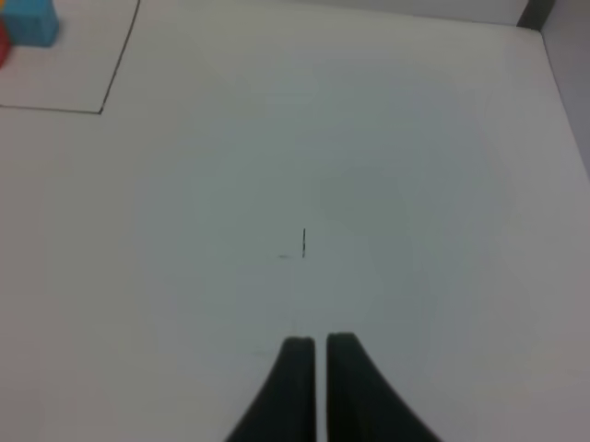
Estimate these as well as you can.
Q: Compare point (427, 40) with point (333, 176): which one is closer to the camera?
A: point (333, 176)
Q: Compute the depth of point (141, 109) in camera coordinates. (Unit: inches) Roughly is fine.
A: 23
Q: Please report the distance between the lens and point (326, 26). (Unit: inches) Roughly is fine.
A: 27
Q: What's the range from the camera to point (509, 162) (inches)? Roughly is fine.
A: 22
